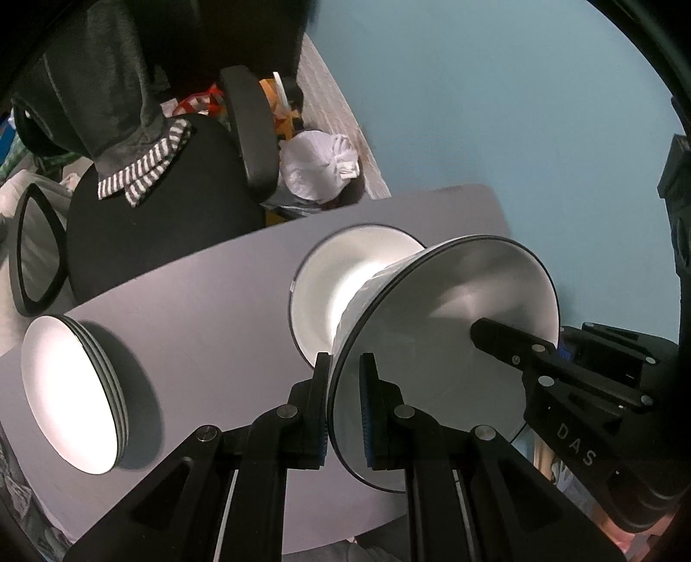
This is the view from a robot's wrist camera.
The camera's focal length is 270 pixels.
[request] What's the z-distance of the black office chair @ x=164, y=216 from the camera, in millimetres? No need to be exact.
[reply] About 398 millimetres
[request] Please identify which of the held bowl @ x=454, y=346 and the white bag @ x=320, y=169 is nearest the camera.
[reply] The held bowl
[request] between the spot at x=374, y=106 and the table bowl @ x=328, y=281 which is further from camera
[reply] The spot at x=374, y=106
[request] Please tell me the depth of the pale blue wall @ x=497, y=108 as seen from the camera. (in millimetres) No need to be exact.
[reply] About 225 millimetres
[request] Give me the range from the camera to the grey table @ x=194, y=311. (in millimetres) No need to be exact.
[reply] About 213 millimetres
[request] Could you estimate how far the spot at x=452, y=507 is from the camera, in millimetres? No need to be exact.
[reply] About 41 millimetres
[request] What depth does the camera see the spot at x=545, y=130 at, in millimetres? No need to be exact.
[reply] About 183 millimetres
